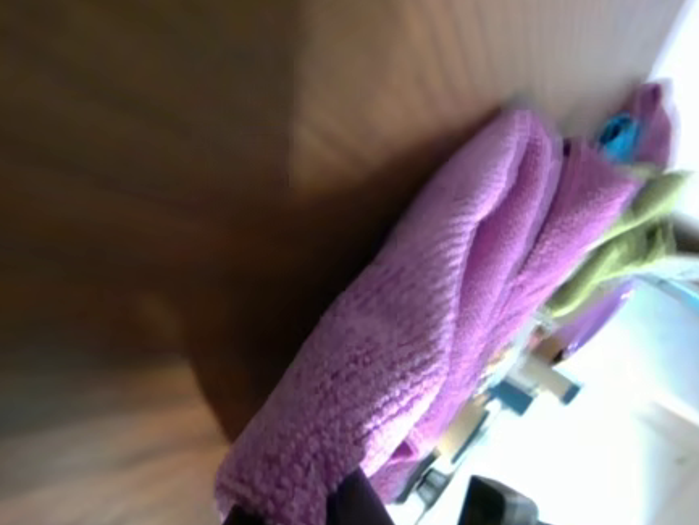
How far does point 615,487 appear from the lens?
3.137 m

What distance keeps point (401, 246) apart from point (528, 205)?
6.0 cm

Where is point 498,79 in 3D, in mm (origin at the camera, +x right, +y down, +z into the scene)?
(41, -51, 152)

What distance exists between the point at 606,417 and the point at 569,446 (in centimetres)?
27.5

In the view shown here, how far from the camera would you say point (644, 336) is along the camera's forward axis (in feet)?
9.889

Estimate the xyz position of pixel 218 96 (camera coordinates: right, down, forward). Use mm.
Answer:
(-16, -20, 62)

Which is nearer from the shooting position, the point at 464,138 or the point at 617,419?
the point at 464,138

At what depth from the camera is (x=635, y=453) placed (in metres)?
3.156

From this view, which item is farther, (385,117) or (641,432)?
(641,432)

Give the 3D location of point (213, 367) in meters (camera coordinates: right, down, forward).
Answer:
(-0.028, 0.021, 0.103)

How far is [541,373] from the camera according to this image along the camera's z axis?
1.701m

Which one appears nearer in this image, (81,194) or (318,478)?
(81,194)

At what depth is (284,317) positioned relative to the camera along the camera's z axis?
11.9cm

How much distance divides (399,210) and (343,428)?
74mm

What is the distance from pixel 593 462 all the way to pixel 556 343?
74.26 inches

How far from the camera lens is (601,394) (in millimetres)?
3210

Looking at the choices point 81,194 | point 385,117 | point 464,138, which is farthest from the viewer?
point 464,138

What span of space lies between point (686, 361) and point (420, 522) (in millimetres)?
1837

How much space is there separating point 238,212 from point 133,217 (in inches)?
0.80

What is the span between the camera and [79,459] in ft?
0.266

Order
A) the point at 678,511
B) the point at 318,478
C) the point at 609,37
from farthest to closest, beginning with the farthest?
1. the point at 678,511
2. the point at 609,37
3. the point at 318,478

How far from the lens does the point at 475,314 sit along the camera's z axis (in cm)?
15.4

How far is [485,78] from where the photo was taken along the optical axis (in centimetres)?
14.1
